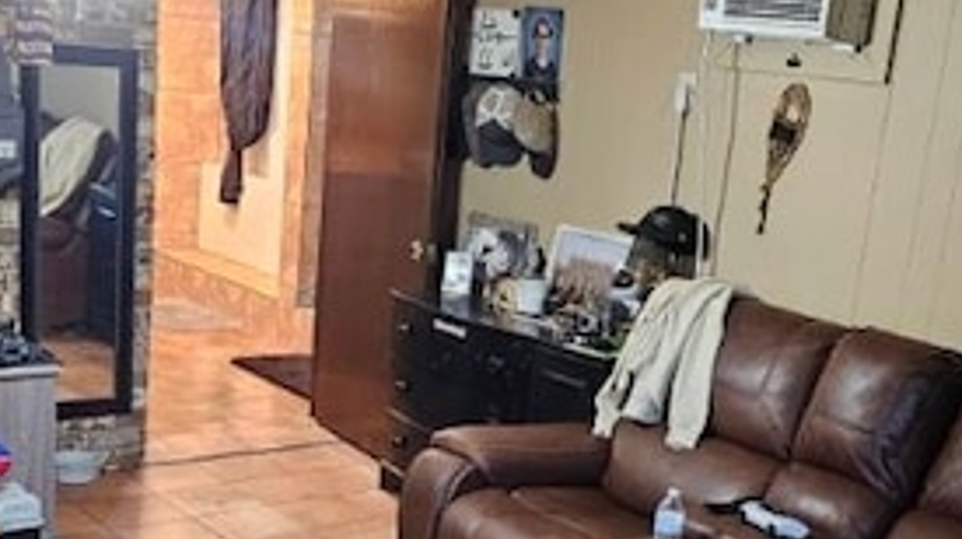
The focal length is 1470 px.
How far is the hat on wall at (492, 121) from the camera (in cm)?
547.1
